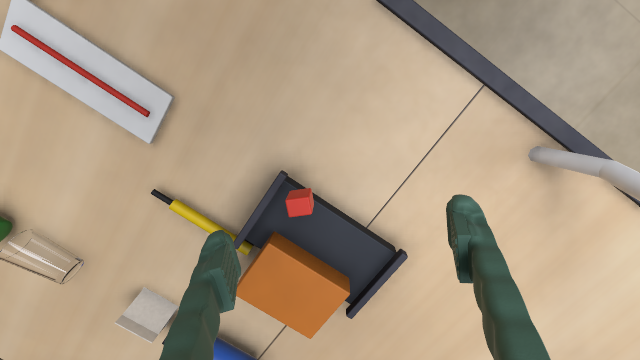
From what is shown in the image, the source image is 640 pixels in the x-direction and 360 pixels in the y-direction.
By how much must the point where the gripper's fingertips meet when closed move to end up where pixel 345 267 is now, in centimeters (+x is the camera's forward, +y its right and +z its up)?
(20.7, 2.3, -8.2)

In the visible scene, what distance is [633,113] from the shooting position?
104.9 centimetres

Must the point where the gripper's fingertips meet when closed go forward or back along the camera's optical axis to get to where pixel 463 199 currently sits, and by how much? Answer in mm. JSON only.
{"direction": "back", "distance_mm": 23}

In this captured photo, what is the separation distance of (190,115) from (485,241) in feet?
1.13

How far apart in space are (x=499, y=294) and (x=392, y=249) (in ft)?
0.95

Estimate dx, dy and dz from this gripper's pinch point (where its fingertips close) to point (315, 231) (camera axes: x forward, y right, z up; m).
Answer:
(0.194, -0.016, -0.032)

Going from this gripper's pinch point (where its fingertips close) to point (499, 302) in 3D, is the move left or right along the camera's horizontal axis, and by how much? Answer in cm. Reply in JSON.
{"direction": "right", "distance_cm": 4.5}

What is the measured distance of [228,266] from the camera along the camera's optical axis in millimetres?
153

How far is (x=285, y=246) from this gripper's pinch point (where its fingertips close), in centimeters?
19.4

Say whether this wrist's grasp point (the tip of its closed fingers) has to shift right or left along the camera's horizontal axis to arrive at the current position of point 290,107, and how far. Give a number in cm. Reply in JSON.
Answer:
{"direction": "left", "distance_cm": 4.6}

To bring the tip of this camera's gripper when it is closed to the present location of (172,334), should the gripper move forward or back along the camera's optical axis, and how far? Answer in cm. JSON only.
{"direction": "back", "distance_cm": 7.0}

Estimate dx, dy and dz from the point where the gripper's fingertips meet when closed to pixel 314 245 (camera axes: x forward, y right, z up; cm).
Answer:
(20.0, -1.8, -5.1)

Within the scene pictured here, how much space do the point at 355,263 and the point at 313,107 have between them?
207mm

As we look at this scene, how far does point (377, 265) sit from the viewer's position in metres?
0.38

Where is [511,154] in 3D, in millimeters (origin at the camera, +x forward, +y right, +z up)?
(346, 232, 31)

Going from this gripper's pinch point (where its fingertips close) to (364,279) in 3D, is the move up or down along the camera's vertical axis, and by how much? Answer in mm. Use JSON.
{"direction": "down", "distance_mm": 99}

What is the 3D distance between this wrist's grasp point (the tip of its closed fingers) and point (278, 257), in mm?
190

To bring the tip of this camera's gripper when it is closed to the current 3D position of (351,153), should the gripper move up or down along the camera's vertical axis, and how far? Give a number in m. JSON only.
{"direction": "up", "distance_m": 0.067}

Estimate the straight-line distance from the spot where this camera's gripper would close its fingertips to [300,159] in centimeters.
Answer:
20.2

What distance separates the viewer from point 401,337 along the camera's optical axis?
1.428ft
